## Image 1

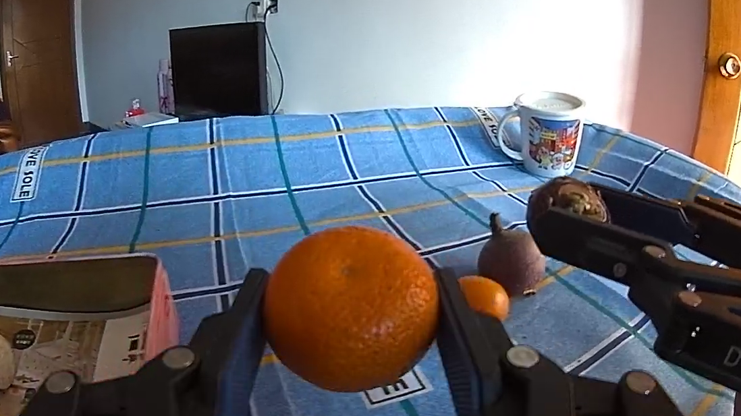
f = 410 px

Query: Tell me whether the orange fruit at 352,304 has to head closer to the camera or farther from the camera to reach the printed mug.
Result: Farther
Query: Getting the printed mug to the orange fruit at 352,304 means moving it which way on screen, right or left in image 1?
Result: Left
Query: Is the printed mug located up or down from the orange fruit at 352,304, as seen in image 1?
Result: Up
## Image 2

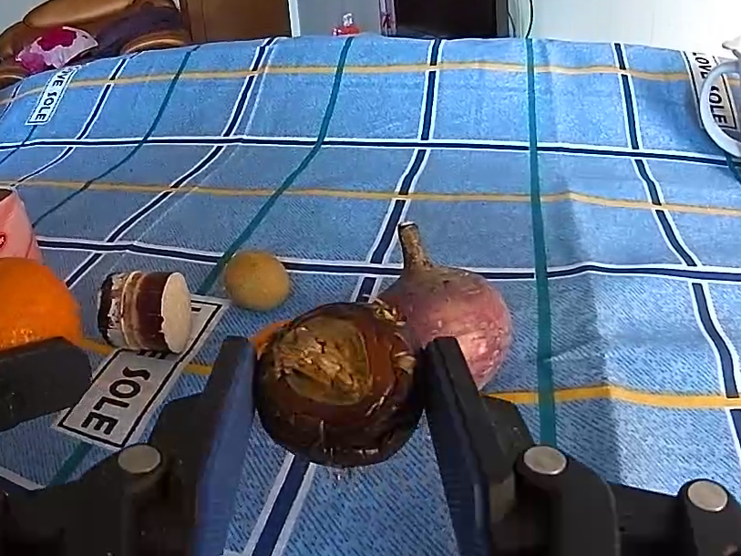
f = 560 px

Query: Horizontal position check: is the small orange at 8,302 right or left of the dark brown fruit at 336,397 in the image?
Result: Left
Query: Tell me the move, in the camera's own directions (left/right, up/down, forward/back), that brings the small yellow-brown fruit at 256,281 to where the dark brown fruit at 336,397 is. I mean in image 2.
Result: 3.5 centimetres to the right, 0.5 centimetres down and 13.3 centimetres back
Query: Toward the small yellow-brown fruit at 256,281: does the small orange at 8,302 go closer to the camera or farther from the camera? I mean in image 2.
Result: Farther
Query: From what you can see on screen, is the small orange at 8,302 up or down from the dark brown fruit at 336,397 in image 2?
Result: Up
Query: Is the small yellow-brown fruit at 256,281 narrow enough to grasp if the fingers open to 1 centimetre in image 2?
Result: No
